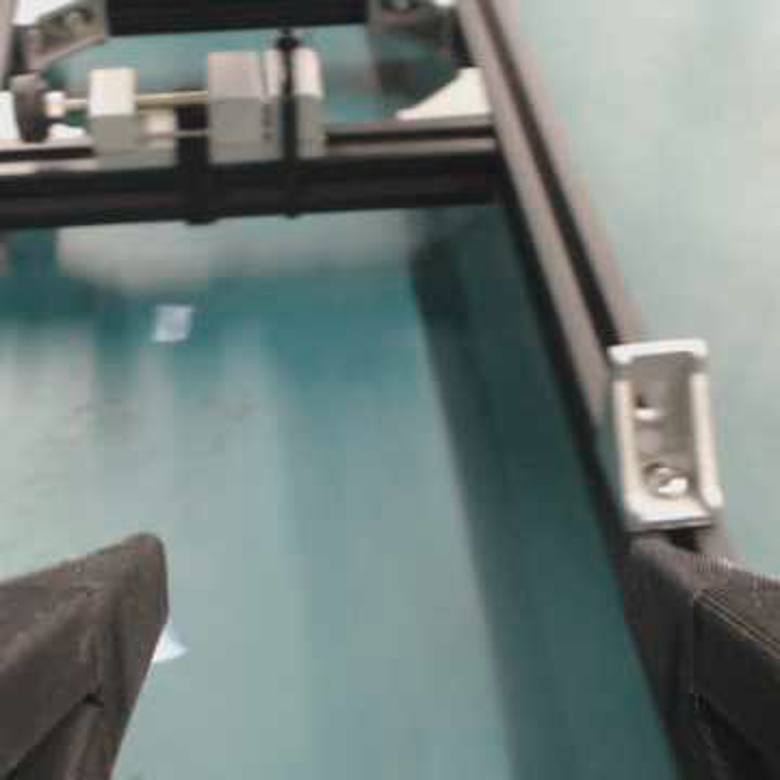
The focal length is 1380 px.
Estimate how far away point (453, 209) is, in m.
0.434
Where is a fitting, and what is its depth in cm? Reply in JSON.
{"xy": [664, 434], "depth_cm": 27.5}
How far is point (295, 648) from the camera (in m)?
0.303
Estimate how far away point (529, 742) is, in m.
0.282
